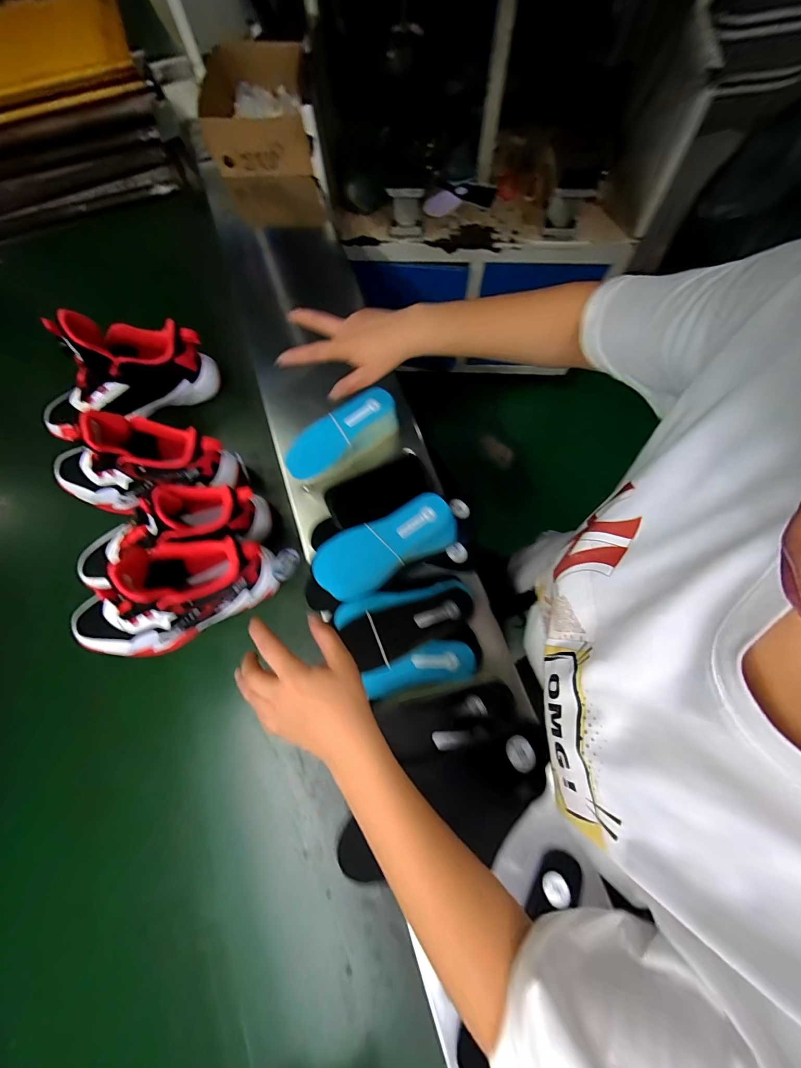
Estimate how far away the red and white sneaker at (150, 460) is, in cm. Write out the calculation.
Opposite edges: (67, 450), (249, 484)
Physical size across the line of sight ~ 27.8 cm
Apparent size = sqrt((249 - 67)**2 + (484 - 450)**2) = 185 px
Focal length ~ 360 px
Depth = focal length * physical size / apparent size = 360 * 27.8 / 185 = 54.1 cm
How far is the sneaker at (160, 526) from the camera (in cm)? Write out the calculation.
Opposite edges: (76, 568), (272, 508)
Physical size across the line of sight ~ 29.2 cm
Apparent size = sqrt((272 - 76)**2 + (568 - 508)**2) = 205 px
Depth = focal length * physical size / apparent size = 360 * 29.2 / 205 = 51.3 cm
